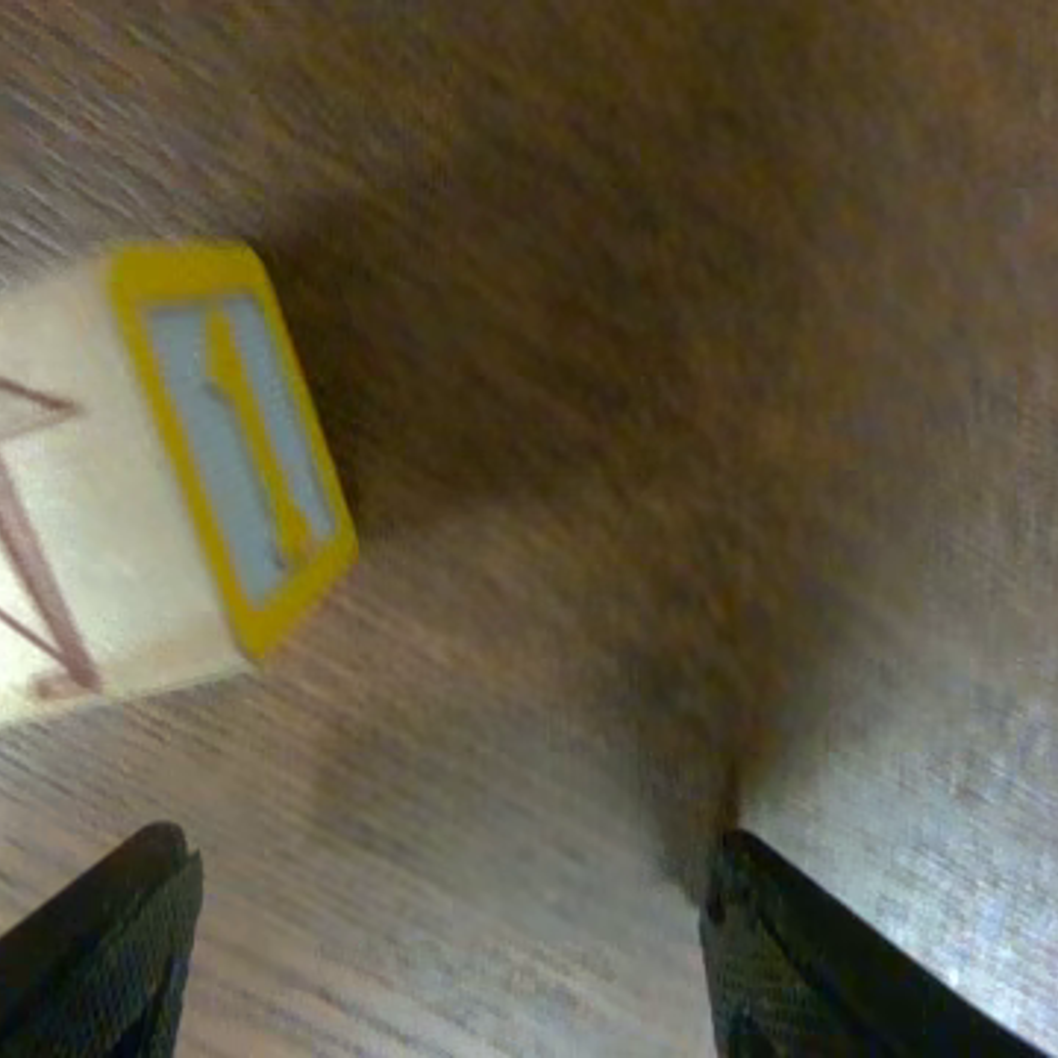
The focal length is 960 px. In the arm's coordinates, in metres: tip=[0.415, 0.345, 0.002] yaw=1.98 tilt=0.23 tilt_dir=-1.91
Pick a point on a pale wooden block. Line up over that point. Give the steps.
Pale wooden block: at (51, 465)
Going straight down, the gripper lands at: (453, 837)
Error right in the image: about -0.021 m
Error up in the image: about 0.046 m
Image right, in the arm's axes = (cos(yaw), sin(yaw)) = (cos(1.98), sin(1.98)) = (-0.398, 0.917)
Image up, in the arm's axes = (-sin(yaw), cos(yaw)) = (-0.917, -0.398)
Move = error right * image right + error up * image up = -0.021 * (-0.398, 0.917) + 0.046 * (-0.917, -0.398) = (-0.034, -0.038) m
Goal = tip + move = (0.415, 0.345) + (-0.034, -0.038) = (0.381, 0.307) m
Distance to move = sqrt((-0.034)^2 + (-0.038)^2) = 0.051 m
Lined up already (within 0.02 m)? 0.051 >= 0.02, so no
